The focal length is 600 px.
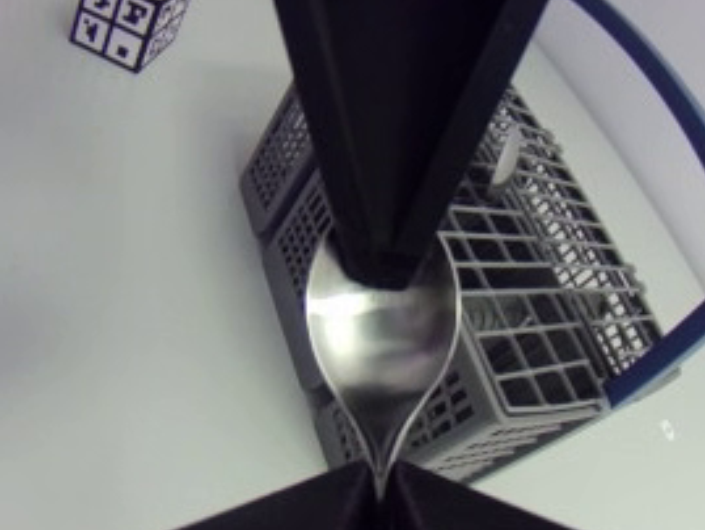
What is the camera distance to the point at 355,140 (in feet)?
0.325

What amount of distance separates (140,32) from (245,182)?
0.425ft

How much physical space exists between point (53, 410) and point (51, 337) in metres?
0.037

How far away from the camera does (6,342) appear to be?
23.8 cm

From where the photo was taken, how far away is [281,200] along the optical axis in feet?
1.050

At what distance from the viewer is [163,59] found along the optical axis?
0.408 metres

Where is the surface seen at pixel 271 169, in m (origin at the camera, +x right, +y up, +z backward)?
(-0.046, 0.055, -0.336)

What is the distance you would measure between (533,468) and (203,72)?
0.359 metres

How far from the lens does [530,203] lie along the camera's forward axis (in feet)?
0.920

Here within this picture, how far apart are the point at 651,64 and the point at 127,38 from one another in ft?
1.050

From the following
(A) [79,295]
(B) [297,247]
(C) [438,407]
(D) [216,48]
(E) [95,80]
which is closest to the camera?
(C) [438,407]

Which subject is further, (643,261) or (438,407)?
(643,261)

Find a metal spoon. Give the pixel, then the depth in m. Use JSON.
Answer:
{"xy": [373, 347], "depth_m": 0.106}

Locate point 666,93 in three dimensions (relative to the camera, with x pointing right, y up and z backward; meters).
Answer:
(0.121, 0.070, -0.204)

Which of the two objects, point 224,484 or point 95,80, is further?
point 95,80

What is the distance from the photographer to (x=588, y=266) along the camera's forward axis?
0.275 metres

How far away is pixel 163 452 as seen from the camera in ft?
0.810

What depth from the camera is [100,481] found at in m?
0.225
